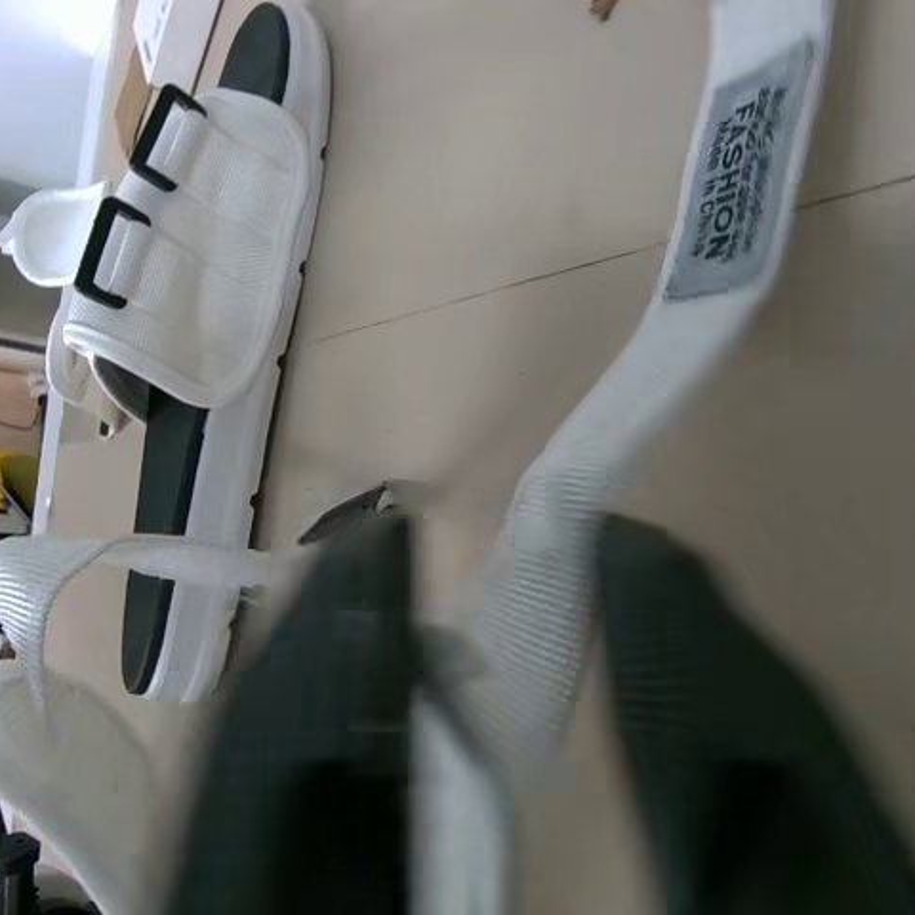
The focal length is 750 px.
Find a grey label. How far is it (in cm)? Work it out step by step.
Position in the image: (734, 204)
Edges: (710, 294), (769, 61)
Apparent size = √((769 − 710)² + (294 − 61)²) = 240 px
True size ≈ 3.9 cm
Distance = focal length × true size ÷ apparent size = 750 × 3.9 ÷ 240 = 12.2 cm
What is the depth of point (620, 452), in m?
0.10
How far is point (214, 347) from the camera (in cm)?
25.0
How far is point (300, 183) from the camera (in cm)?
26.0
